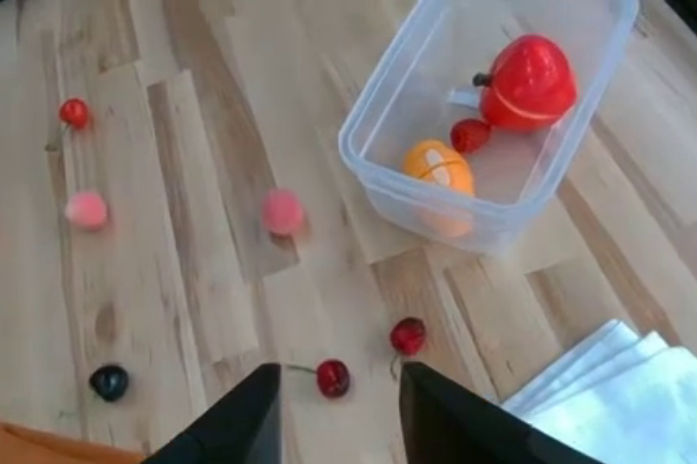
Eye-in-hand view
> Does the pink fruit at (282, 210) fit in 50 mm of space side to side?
Yes
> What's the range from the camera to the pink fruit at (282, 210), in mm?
It's 373 mm away.
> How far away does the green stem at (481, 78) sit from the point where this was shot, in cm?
I'd estimate 35 cm.
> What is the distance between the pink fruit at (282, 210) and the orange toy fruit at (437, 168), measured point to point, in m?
Around 0.11 m.
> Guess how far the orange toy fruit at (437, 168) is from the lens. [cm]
It's 34 cm away.
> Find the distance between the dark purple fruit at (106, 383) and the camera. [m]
Approximately 0.36 m.
